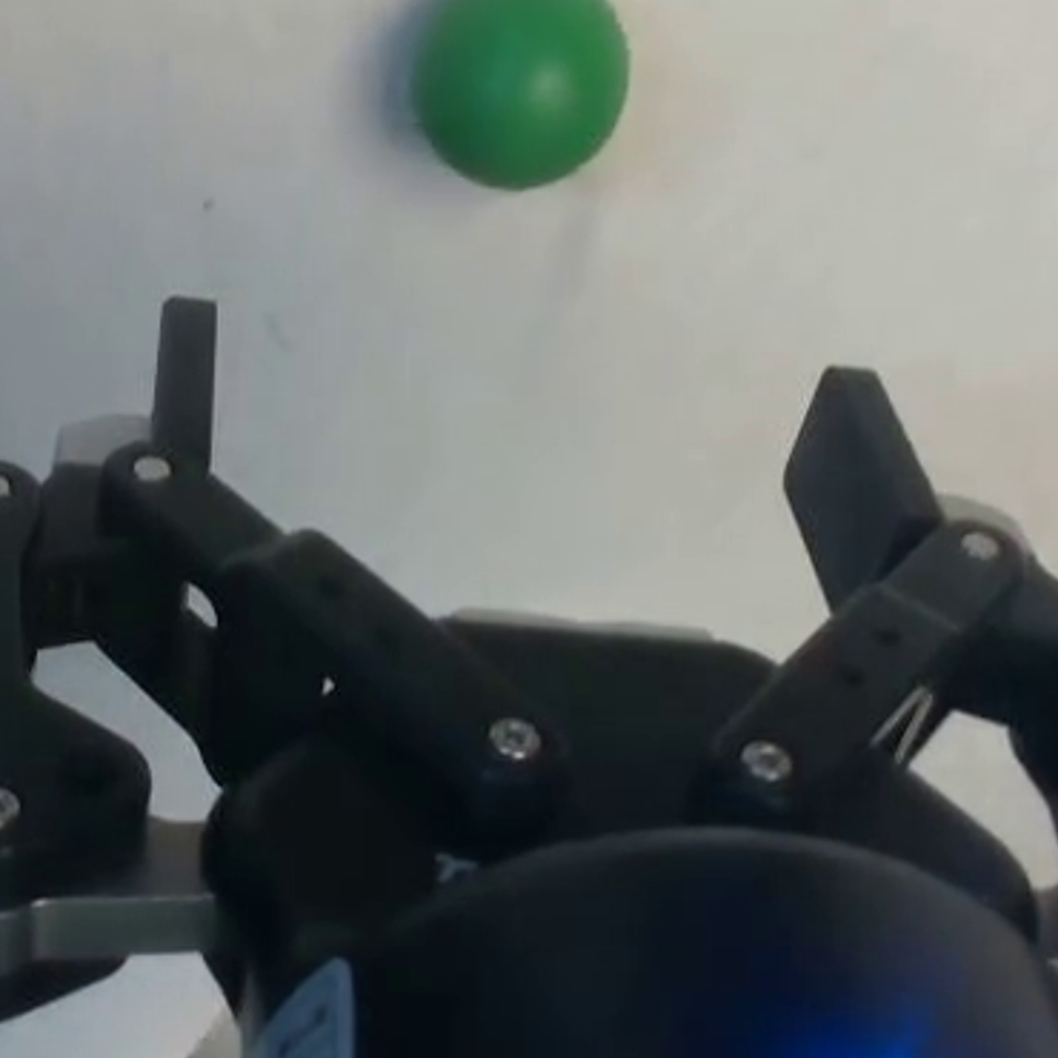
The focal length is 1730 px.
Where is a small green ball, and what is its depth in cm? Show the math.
Position in the image: (518, 70)
Opposite edges: (430, 29), (617, 122)
Apparent span = √((617 - 430)² + (122 - 29)²) = 209 px
True span ≈ 4.1 cm
Depth = focal length · true span / apparent span = 1730 · 4.1 / 209 = 33.9 cm
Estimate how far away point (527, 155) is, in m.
0.343
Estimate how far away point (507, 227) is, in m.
0.397
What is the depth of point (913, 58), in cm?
37.1
